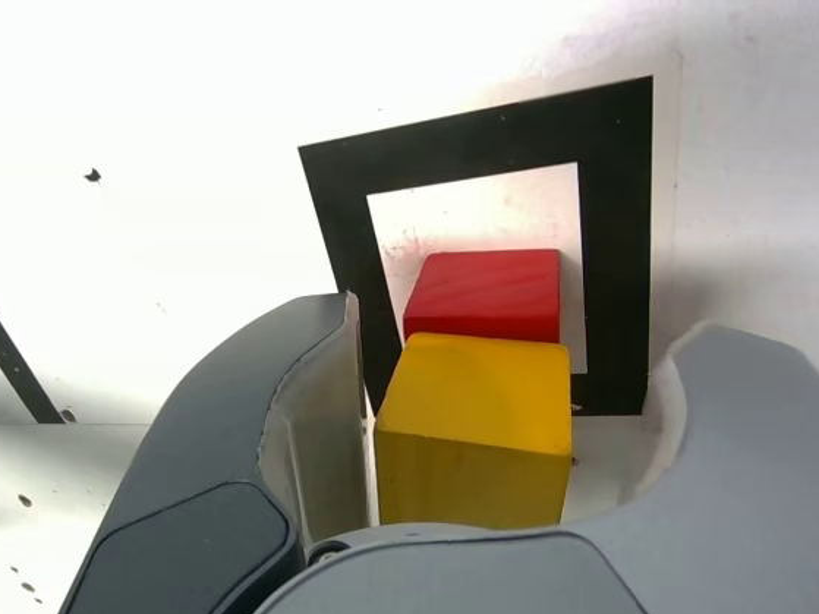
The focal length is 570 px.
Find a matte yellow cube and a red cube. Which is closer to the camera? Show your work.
Matte yellow cube: at (473, 431), depth ≈ 11.7 cm
Red cube: at (476, 293), depth ≈ 15.5 cm
Comparison: 11.7 < 15.5
Closer: matte yellow cube
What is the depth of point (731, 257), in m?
0.157
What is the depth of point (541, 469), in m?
0.113
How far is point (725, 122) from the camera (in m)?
0.140
